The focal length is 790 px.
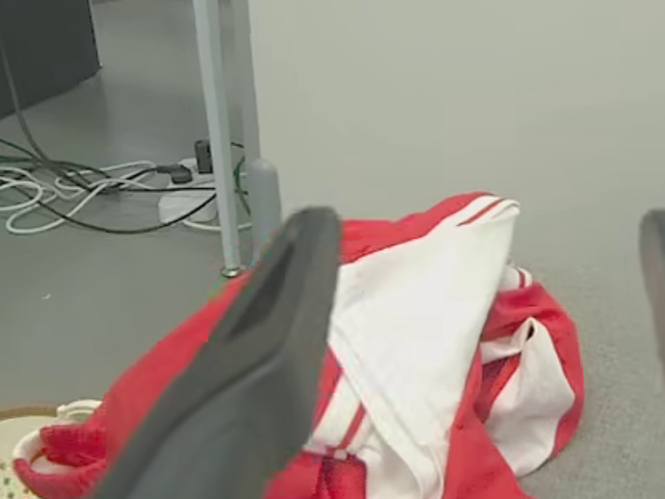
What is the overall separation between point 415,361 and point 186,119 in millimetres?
1704

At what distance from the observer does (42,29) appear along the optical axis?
80.90 inches

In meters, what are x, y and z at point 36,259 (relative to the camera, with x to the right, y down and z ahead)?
(-0.468, 0.011, 1.412)

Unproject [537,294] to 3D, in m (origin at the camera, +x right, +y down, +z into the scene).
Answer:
(0.100, 0.023, 0.379)

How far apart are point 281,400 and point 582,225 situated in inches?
31.09

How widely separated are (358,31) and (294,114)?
0.511 feet

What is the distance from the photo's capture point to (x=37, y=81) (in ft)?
6.847

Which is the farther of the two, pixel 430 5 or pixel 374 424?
pixel 430 5

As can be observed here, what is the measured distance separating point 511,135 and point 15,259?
0.921 meters

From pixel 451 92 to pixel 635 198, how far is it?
23.5cm

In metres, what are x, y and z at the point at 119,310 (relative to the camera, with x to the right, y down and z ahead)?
(-0.299, 0.085, 1.246)

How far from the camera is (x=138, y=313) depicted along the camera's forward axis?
4.040 feet

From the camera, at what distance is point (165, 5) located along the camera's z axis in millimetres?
3222

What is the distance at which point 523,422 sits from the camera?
1.135 feet

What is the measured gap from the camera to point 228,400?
0.080m

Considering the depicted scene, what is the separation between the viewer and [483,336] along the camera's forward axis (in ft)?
1.190

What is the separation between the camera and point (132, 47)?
262.7 cm

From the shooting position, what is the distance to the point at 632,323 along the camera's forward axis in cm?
43.6

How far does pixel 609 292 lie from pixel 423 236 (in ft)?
0.595
